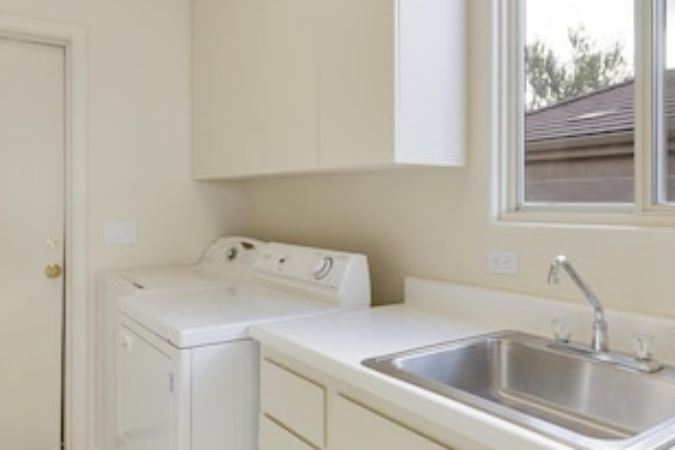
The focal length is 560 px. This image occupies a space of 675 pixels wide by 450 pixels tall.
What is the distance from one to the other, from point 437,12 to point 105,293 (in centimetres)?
196

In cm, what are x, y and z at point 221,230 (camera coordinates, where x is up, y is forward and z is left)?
(-2, 317, 64)

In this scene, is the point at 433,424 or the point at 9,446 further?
the point at 9,446

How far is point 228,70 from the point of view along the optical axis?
257 centimetres

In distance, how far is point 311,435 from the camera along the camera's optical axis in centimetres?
143

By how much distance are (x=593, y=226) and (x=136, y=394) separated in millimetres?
1529

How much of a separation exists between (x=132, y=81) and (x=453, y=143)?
1831 mm

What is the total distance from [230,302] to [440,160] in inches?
35.6

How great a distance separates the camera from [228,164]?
261 cm

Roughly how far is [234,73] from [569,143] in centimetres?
151

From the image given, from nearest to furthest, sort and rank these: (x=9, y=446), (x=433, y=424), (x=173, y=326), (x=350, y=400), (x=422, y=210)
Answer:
(x=433, y=424)
(x=350, y=400)
(x=173, y=326)
(x=422, y=210)
(x=9, y=446)

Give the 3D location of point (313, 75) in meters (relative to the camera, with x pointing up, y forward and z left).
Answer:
(0.53, 1.94, 0.08)

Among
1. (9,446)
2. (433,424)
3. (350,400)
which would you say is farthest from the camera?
(9,446)

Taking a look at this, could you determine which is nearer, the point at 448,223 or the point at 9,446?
the point at 448,223

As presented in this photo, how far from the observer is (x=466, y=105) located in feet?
5.89

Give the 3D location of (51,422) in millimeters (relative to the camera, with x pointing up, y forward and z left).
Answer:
(-937, 2776, 1364)

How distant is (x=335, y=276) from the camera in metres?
1.99

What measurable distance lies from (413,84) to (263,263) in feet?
3.61

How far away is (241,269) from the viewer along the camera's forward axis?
261 centimetres

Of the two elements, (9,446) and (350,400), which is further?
(9,446)

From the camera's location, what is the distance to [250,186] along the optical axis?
3194mm

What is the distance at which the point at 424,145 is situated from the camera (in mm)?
1701

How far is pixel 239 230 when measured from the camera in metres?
3.21
